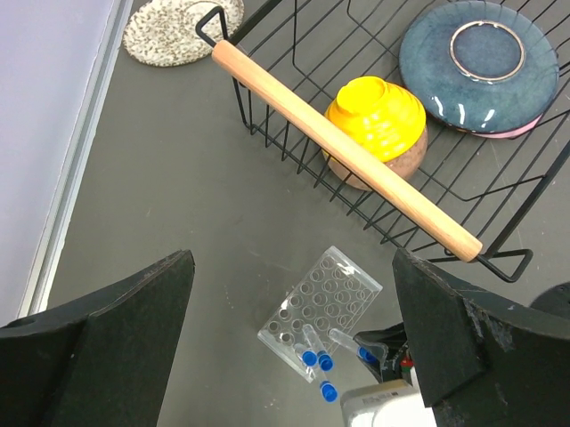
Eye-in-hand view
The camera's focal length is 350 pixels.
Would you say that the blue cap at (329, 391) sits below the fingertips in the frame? Yes.
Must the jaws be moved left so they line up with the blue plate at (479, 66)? No.
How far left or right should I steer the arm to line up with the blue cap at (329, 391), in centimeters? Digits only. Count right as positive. +3.6
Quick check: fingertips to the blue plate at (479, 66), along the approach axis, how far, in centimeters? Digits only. 34.6
